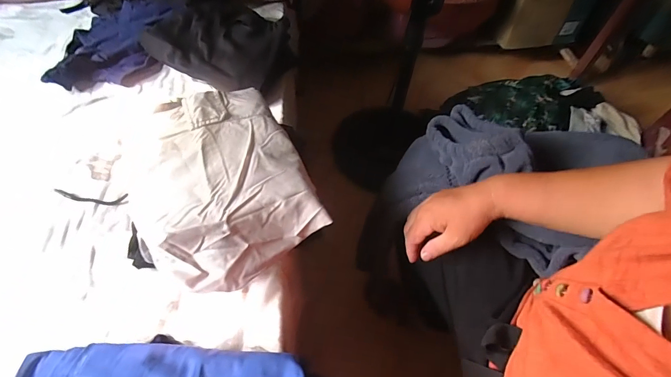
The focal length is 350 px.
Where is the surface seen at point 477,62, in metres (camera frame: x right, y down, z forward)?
(0.646, -0.576, 1.573)

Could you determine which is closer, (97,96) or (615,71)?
(97,96)

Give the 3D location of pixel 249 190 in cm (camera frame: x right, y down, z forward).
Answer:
(-10.8, 0.2, 43.2)

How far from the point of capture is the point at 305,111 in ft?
3.925

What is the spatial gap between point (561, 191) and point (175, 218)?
1.519 ft

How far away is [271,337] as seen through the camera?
17.51 inches

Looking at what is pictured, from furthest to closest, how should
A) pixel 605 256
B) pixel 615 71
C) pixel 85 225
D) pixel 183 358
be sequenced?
pixel 615 71
pixel 85 225
pixel 183 358
pixel 605 256

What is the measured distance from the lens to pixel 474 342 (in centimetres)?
46.7

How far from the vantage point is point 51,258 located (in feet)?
1.648

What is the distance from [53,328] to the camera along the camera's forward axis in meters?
0.450

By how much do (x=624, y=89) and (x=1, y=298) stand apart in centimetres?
210.7

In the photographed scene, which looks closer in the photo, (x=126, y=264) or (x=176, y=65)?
(x=126, y=264)

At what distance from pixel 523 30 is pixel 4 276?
1724 millimetres

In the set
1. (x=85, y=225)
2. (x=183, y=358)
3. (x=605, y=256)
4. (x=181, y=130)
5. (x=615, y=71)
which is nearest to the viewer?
(x=605, y=256)

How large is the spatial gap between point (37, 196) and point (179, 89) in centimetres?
30.5

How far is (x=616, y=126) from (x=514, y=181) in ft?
3.077

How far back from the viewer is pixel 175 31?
691 mm

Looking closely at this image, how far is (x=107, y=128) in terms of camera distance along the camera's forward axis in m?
0.623

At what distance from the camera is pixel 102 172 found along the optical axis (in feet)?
1.898

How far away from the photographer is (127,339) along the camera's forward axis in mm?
445

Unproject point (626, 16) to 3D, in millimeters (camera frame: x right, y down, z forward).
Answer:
(1120, -660, 1327)

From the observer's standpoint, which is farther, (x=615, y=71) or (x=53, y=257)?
(x=615, y=71)

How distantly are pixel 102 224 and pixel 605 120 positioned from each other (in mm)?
1362
